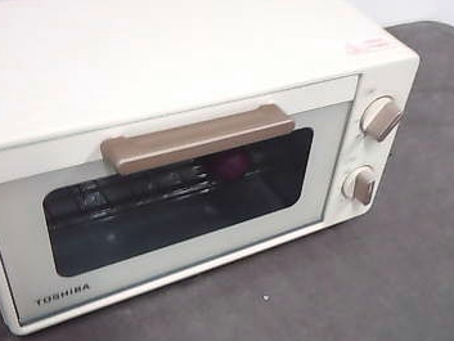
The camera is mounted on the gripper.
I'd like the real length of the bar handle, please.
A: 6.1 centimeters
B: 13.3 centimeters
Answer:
B
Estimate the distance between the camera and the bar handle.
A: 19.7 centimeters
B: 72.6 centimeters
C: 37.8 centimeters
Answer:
C
